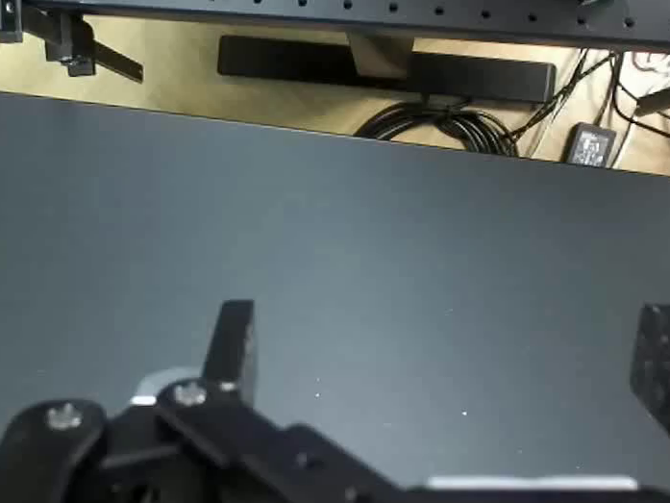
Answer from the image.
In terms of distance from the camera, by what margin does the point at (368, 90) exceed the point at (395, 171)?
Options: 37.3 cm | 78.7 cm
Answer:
78.7 cm
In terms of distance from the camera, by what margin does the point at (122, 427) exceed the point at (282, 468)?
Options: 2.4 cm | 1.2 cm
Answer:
2.4 cm
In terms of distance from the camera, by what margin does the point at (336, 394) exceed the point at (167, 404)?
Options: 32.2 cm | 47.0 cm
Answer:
47.0 cm
